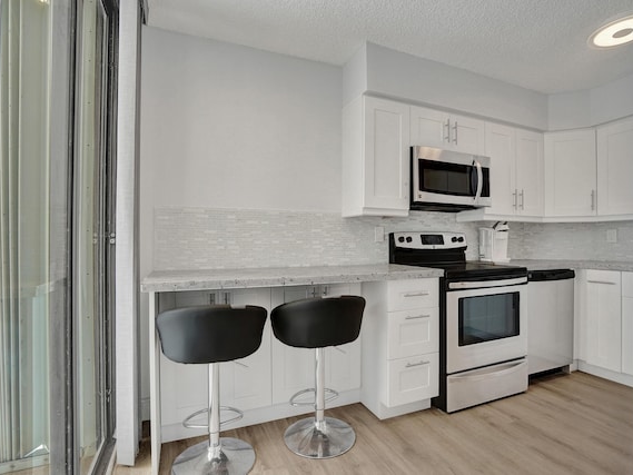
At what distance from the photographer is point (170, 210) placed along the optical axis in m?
2.13

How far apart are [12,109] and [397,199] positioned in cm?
213

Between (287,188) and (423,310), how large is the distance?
1.30 m

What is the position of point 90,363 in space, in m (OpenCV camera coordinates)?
(-1.06, 0.59, 1.55)

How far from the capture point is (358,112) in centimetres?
239

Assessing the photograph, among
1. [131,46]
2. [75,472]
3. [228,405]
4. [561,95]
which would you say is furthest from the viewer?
[561,95]

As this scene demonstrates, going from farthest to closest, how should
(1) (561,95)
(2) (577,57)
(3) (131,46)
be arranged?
(1) (561,95)
(2) (577,57)
(3) (131,46)

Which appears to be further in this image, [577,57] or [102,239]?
[577,57]

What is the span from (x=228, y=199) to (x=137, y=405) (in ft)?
4.33

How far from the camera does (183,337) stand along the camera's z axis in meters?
1.48

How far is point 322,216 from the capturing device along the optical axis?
251 centimetres

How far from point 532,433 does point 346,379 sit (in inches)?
46.6

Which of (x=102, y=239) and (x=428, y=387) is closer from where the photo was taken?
(x=102, y=239)

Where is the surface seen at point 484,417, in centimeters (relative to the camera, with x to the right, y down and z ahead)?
(112, 120, 214)

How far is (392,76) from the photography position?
2355 millimetres

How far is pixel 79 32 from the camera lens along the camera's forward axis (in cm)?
125

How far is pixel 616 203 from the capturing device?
2.84 meters

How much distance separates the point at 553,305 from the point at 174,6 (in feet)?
11.7

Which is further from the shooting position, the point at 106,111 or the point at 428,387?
the point at 428,387

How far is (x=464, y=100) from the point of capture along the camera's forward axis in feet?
8.68

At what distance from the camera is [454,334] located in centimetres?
221

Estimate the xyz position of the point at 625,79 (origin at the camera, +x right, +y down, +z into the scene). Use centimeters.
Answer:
(267, -136, 275)

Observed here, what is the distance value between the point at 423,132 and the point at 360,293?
1337 mm
